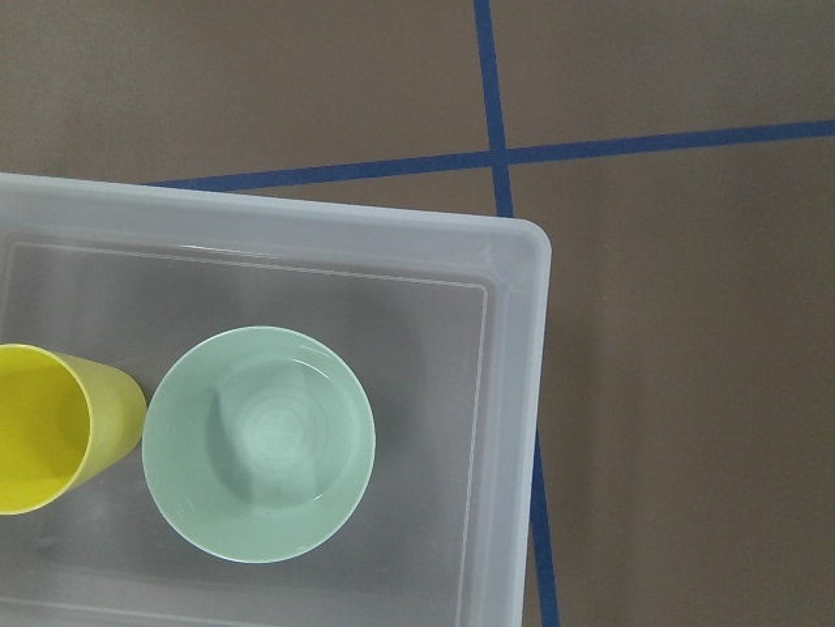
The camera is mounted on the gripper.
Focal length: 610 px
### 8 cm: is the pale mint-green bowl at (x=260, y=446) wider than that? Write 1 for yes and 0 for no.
1

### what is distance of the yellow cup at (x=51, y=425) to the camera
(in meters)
0.342

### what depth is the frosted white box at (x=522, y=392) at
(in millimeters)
273

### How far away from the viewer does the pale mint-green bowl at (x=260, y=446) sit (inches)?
14.1

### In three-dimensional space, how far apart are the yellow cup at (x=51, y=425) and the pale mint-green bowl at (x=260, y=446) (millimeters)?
116

